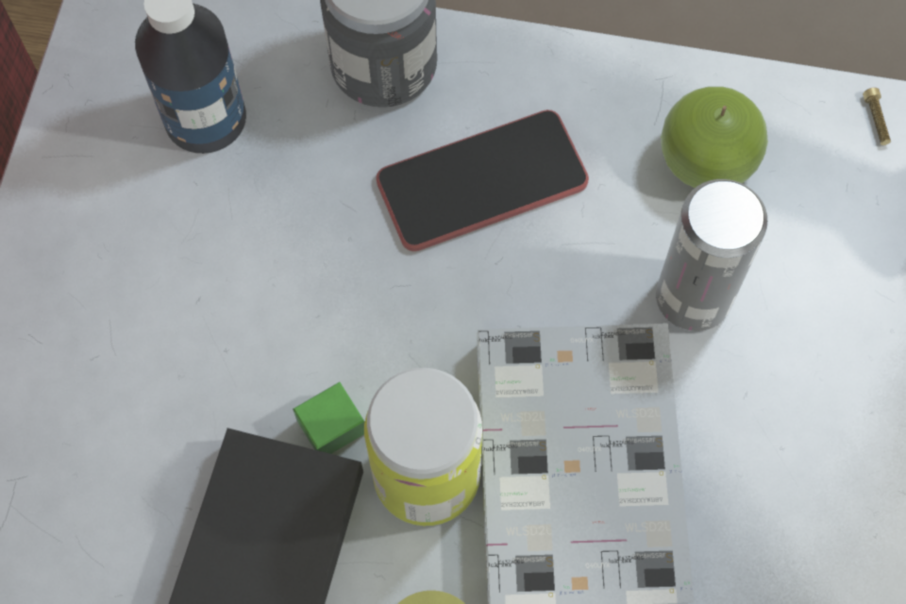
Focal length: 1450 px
does the can near (711, 254) sit closer to the lens than the bolt near (877, 113) does

Yes.

does the bottle near (191, 75) sit closer to the lens than the point at (201, 1) does

Yes.

does the point at (701, 241) sit closer to the lens than the phone near (481, 179) does

Yes.

What distance separates the point at (661, 258) from the camera, in mm? Answer in a sentence.

The camera is 1024 mm from the point at (661, 258).

Let me know the depth of the point at (615, 337). Answer in mm. Tell me briefly.

Maybe 969 mm.

